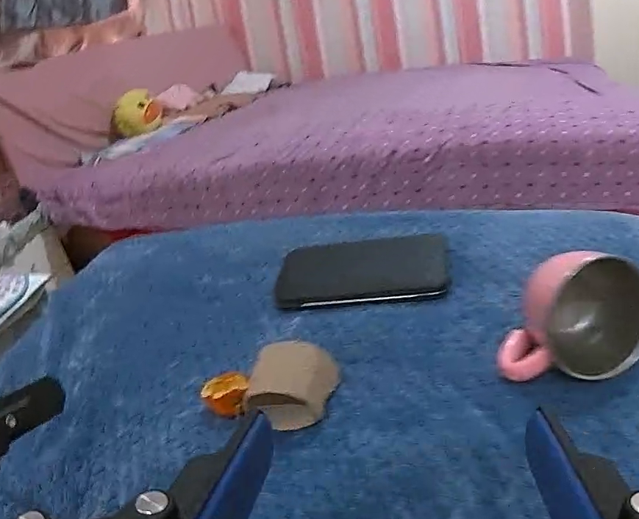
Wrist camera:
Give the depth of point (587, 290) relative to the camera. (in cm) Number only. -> 25.3
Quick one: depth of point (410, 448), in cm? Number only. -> 23.8
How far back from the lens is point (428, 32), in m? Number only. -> 2.527
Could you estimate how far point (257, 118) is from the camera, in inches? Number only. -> 64.3
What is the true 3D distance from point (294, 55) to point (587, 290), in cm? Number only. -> 299.6
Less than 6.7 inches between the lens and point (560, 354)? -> no
